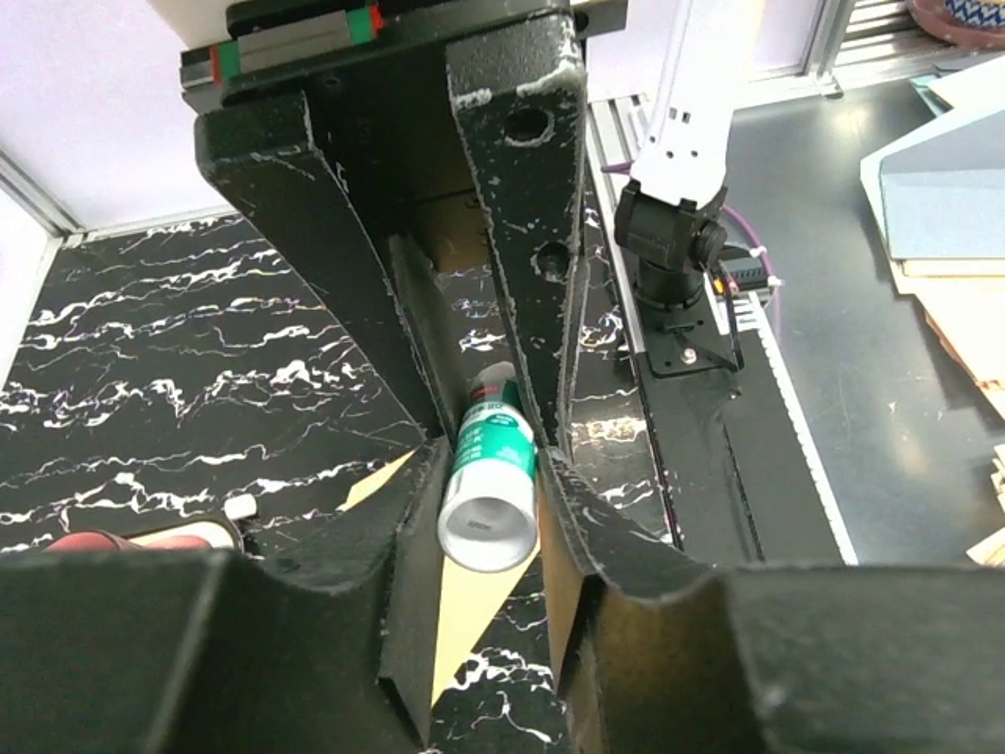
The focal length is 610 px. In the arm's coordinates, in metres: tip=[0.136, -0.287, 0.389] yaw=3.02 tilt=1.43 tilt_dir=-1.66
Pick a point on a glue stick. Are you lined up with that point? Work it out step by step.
Glue stick: at (487, 530)
Spot straight below the gripper: (496, 462)
Error right in the picture: about 0.002 m
Error up in the picture: about -0.023 m
Picture right, in the arm's axes = (cos(yaw), sin(yaw)) = (cos(3.02), sin(3.02)) = (-0.993, 0.121)
Picture up, in the arm's axes = (-sin(yaw), cos(yaw)) = (-0.121, -0.993)
Move = error right * picture right + error up * picture up = 0.002 * (-0.993, 0.121) + (-0.023) * (-0.121, -0.993) = (0.001, 0.023) m
Target = tip + move = (0.136, -0.287) + (0.001, 0.023) = (0.137, -0.264) m
Length of the move = sqrt(0.001^2 + 0.023^2) = 0.023 m
Lined up (within 0.02 m)? 0.023 >= 0.02, so no
